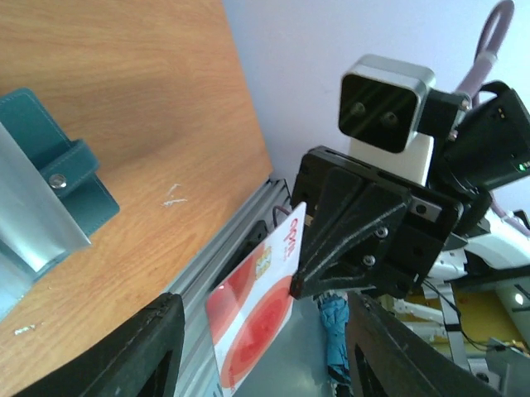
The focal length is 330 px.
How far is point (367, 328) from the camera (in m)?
0.081
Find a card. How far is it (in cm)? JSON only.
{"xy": [249, 308], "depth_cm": 11.9}
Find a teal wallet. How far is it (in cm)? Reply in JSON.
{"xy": [61, 160], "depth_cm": 20.3}
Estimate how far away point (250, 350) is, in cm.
13.9
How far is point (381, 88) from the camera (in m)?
0.164
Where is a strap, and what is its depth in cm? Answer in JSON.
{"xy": [78, 163], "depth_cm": 21.3}
